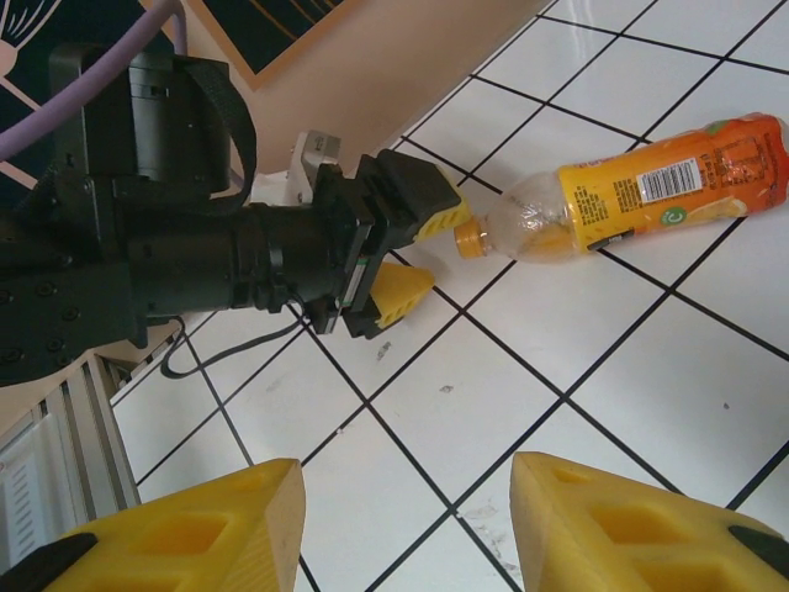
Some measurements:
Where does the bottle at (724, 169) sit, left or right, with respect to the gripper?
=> right
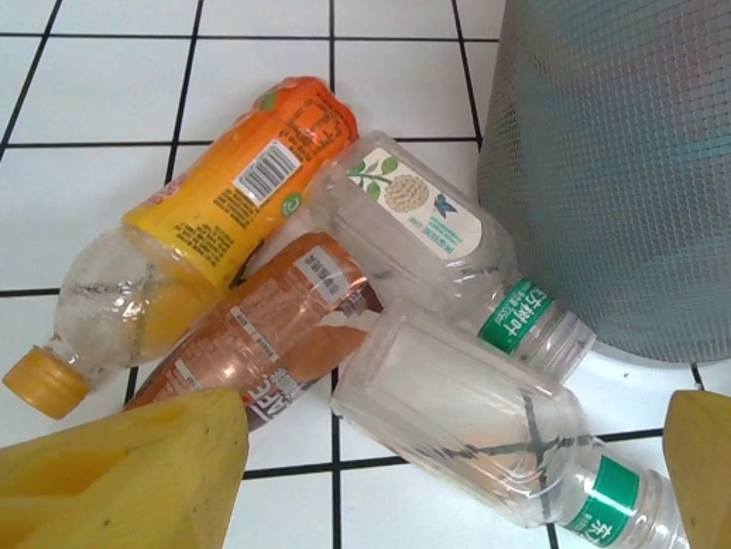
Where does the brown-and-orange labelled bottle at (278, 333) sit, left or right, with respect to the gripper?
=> left
